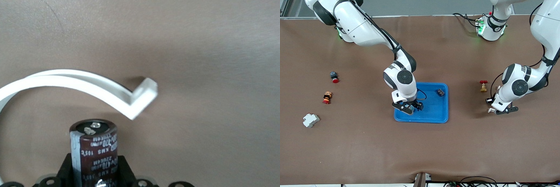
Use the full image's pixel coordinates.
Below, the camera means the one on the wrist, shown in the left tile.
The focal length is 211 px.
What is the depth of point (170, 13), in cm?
14.4
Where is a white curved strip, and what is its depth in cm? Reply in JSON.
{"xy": [44, 81], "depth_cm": 14.0}
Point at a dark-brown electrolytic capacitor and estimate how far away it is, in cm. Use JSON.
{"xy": [93, 167], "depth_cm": 12.5}
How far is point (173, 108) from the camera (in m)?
0.162
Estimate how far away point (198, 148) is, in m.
0.168
